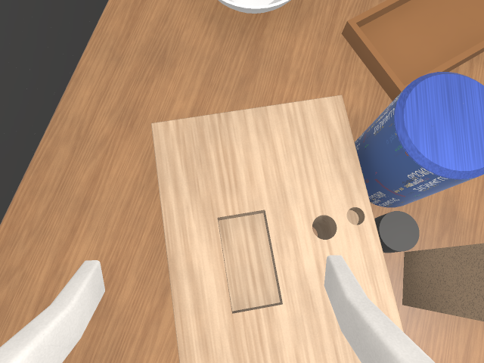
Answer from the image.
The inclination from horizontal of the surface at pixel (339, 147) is 0°.
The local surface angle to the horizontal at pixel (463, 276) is 90°.
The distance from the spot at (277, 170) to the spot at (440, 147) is 4.2in.
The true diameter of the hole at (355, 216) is 0.5in.
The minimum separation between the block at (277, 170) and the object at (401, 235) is 0.6in.
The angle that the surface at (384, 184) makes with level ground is 90°.
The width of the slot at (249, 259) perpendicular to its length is 1.4in.
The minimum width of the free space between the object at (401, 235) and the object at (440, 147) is 0.3in.
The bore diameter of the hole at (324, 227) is 0.7in.
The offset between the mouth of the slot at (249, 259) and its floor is 0.6in.
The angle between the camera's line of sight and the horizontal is 76°.
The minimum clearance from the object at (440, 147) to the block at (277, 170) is 0.4in.
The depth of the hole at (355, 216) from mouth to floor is 0.5in.
